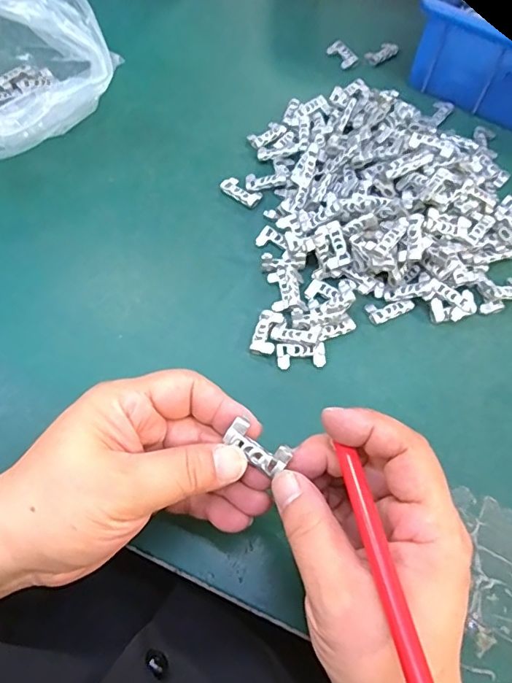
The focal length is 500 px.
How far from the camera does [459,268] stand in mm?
332

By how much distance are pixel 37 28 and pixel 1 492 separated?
0.319m

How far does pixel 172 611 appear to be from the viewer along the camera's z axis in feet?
0.838

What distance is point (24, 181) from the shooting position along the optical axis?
37.3cm

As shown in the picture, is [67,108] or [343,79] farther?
[343,79]

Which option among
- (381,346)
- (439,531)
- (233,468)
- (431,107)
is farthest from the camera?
(431,107)

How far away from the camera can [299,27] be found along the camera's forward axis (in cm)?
46.8

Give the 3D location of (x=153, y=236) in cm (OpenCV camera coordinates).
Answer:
(-7.3, -7.5, 35.8)

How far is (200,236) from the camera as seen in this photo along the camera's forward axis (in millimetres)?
360

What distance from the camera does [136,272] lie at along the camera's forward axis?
0.342 m

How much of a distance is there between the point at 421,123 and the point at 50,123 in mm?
277

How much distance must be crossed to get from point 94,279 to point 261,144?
0.170 meters

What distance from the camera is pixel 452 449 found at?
29.3cm

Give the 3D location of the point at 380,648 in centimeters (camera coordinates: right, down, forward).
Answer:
(4.4, 10.7, 17.5)

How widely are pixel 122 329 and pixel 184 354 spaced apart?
0.146 feet

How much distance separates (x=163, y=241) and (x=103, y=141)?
0.111m

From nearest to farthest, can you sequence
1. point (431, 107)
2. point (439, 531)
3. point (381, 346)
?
point (439, 531) → point (381, 346) → point (431, 107)

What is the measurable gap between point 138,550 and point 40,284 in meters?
0.187

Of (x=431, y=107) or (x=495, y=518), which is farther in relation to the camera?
(x=431, y=107)

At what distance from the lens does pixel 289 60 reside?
445 mm

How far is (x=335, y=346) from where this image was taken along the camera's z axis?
12.56 inches

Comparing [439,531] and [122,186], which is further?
[122,186]

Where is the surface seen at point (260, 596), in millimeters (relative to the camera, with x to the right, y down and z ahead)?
(2, 131, 256)
